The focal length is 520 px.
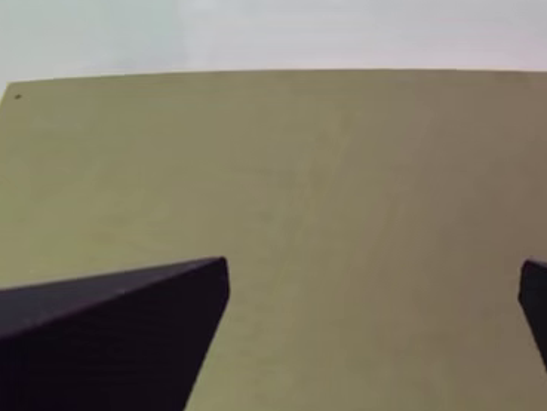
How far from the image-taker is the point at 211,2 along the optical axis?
1.624 ft

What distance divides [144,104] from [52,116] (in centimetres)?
10.4

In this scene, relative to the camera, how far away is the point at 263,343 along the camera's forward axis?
1.199ft

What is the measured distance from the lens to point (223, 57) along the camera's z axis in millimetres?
551

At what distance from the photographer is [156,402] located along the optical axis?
0.082 m

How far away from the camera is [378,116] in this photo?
1.640 ft

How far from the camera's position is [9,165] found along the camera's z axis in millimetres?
468

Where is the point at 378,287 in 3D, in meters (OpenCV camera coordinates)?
(0.080, 0.064, 0.389)

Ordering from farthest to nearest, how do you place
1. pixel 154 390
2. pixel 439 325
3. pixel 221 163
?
1. pixel 221 163
2. pixel 439 325
3. pixel 154 390

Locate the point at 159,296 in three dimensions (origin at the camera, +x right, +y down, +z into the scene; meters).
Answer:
(-0.019, 0.015, 0.084)

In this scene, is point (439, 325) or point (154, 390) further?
point (439, 325)

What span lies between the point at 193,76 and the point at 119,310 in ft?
1.623

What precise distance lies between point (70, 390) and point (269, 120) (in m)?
0.450

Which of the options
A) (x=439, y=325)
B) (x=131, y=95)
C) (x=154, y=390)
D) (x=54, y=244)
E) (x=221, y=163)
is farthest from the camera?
(x=131, y=95)

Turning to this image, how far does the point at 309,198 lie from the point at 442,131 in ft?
0.518

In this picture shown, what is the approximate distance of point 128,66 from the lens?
1.806ft

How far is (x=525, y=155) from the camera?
0.466m

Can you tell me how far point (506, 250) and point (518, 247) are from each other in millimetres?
12

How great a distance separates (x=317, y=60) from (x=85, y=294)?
526mm

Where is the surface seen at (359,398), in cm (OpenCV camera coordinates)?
(5.4, 13.6, 33.7)

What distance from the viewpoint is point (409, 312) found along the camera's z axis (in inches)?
14.74

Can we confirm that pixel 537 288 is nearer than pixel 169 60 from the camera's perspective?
Yes
